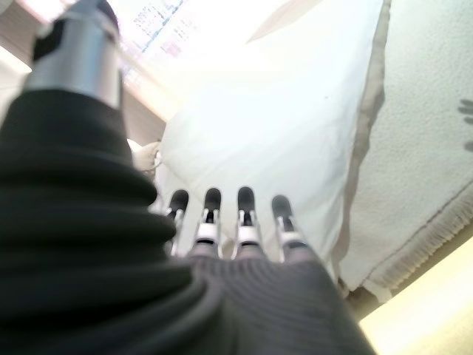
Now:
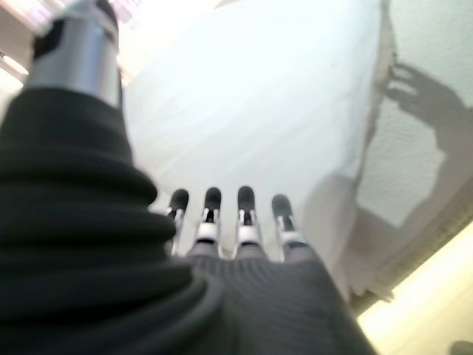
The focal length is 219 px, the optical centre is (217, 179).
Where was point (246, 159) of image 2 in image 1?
[256, 175]
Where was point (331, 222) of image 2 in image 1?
[324, 227]
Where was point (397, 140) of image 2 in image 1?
[388, 156]
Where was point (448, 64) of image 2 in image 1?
[432, 87]
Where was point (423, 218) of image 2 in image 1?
[416, 225]
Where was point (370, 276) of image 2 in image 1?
[370, 278]
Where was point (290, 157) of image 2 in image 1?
[289, 173]
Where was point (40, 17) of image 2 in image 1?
hidden
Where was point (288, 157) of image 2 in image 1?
[288, 173]
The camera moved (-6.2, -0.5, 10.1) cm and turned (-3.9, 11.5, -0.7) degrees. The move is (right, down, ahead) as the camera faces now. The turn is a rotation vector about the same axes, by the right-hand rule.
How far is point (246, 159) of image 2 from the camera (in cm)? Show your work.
In image 1: (256, 175)
Lens distortion: small
Without the rotation = (256, 175) rotated by (3.9, -11.5, 0.7) degrees = (212, 160)
Shift in x = 212 − 246 = -34 px
Pixels from centre = 212 − 217 = -5 px
Depth = (focal length × move right − pixels from centre × move ahead) ÷ shift = (219 × (-6.2) − (-5) × 10.1) ÷ (-34) = (-1357.8 − (-50.5)) ÷ (-34) = -1307.3 ÷ (-34) = 38.4 cm
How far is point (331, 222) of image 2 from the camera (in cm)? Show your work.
In image 1: (324, 227)
Lens distortion: small
Without the rotation = (324, 227) rotated by (3.9, -11.5, 0.7) degrees = (272, 210)
Shift in x = 272 − 331 = -59 px
Pixels from centre = 272 − 217 = 55 px
Depth = (focal length × move right − pixels from centre × move ahead) ÷ shift = (219 × (-6.2) − 55 × 10.1) ÷ (-59) = (-1357.8 − 555.5) ÷ (-59) = -1913.3 ÷ (-59) = 32.4 cm
